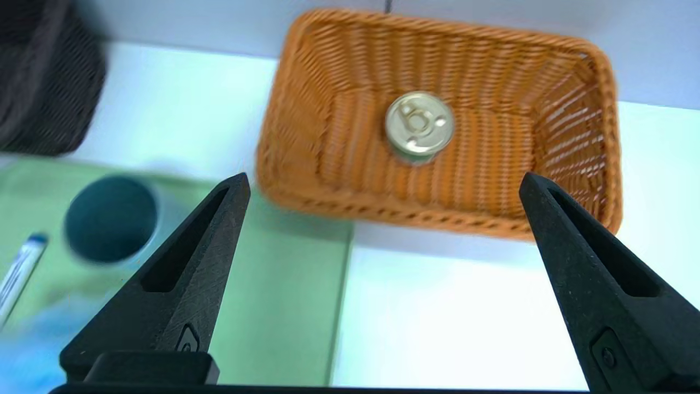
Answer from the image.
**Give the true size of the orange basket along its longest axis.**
29.2 centimeters

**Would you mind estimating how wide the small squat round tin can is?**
6.6 centimeters

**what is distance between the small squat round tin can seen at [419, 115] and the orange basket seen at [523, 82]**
11.4 centimeters

